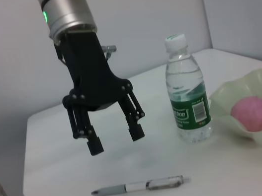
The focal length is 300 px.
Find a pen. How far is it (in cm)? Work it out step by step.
Pixel: (142, 186)
Edges: (92, 194), (189, 179)
Apparent size = √((189 - 92)² + (194 - 179)²) = 98 px
Real size ≈ 14.7 cm
Distance from the camera = focal length · real size / apparent size = 300 · 14.7 / 98 = 45.0 cm
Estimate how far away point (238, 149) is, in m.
0.459
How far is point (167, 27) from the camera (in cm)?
90.2
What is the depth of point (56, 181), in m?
0.520
